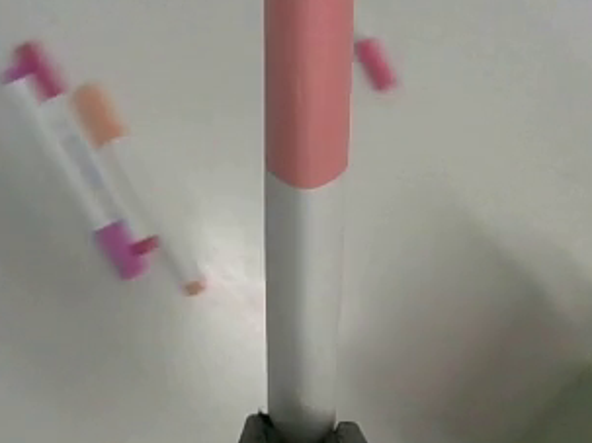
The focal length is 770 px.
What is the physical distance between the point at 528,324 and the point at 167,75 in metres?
0.25

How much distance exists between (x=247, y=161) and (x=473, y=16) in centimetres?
15.7

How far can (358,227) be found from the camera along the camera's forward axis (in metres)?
0.44

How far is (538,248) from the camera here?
45.9 centimetres

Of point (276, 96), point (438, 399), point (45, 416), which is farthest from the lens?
point (438, 399)

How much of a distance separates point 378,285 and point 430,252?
3.7 centimetres

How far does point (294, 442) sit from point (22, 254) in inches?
12.09

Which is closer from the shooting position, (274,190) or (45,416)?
(274,190)

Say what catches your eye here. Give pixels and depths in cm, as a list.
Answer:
- thin white pen (307, 235): 12.2 cm

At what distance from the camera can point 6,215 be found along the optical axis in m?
0.41

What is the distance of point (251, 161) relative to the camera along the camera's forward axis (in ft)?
1.42

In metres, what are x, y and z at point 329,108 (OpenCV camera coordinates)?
(0.005, -0.016, 0.113)

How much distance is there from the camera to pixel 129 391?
415 mm

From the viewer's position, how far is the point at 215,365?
42.4cm

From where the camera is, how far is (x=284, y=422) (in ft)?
0.45

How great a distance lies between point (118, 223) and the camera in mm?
418

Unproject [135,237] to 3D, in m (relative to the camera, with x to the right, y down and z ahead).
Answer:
(-0.086, 0.009, 0.419)

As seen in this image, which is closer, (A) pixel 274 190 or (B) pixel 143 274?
(A) pixel 274 190
